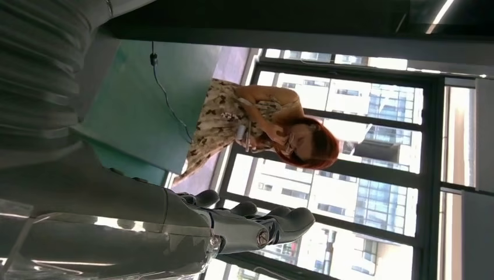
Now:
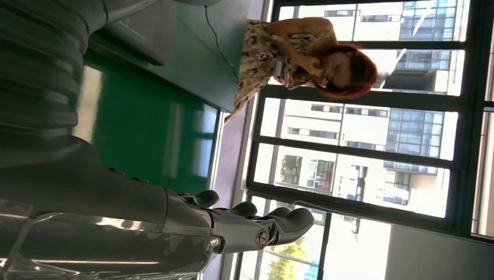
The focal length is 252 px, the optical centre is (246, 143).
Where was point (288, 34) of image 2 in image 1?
[255, 99]
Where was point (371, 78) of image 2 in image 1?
[333, 153]
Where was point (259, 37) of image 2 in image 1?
[228, 97]
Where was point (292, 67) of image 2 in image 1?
[258, 131]
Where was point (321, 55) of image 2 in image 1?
[286, 124]
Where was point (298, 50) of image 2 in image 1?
[264, 116]
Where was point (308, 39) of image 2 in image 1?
[274, 107]
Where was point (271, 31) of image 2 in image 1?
[240, 94]
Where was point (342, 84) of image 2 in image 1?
[304, 156]
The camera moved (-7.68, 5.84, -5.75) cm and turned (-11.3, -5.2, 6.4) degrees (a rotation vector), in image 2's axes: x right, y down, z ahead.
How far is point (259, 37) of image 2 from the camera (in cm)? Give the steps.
In image 1: (228, 97)
Lens distortion: small
With the camera's turn undone = (228, 97) rotated by (11.3, 5.2, -6.4) degrees = (242, 45)
Shift in x = 242 - 259 = -17 px
Pixels from centre = 242 - 246 = -4 px
Depth = (focal length · move right - pixels from centre · move ahead) / shift = (252 · (-7.68) - (-4) · (-5.75)) / (-17) = (-1935.36 - 23) / (-17) = -1958.36 / (-17) = 115.2 cm
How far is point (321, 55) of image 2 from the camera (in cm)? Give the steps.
In image 1: (286, 124)
Lens distortion: small
With the camera's turn undone = (286, 124) rotated by (11.3, 5.2, -6.4) degrees = (306, 66)
Shift in x = 306 - 321 = -15 px
Pixels from centre = 306 - 246 = 60 px
Depth = (focal length · move right - pixels from centre · move ahead) / shift = (252 · (-7.68) - 60 · (-5.75)) / (-15) = (-1935.36 - (-345)) / (-15) = -1590.36 / (-15) = 106.0 cm
